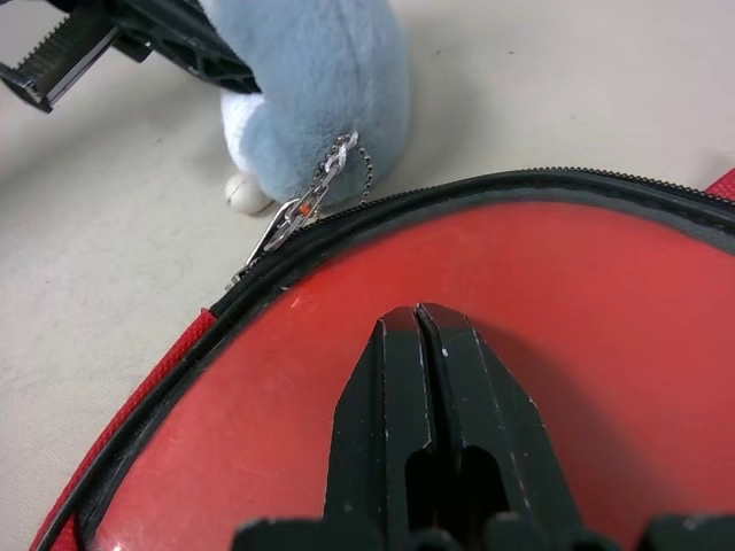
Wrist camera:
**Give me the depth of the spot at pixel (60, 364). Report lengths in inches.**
5.8in

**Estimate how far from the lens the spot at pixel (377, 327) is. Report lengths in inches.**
3.5in

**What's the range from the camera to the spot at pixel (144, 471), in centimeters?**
10.3cm

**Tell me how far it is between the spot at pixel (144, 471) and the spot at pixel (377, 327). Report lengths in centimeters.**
6.5cm

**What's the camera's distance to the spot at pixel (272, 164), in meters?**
0.137m

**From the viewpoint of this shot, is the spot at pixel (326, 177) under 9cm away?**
No

